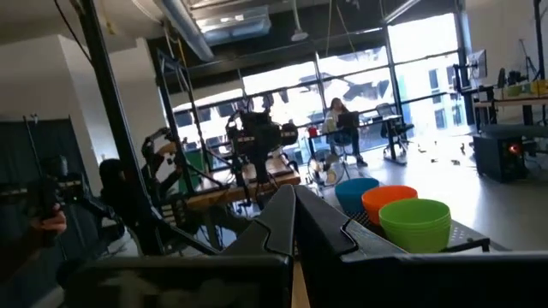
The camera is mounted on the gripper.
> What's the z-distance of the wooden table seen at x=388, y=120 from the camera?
Close to 488 centimeters.
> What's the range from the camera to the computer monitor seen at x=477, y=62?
Looks like 396 centimeters.
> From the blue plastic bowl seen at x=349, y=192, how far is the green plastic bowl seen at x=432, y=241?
Just about 26 centimeters.
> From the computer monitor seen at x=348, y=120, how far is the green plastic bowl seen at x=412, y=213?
Straight line: 434 centimeters.
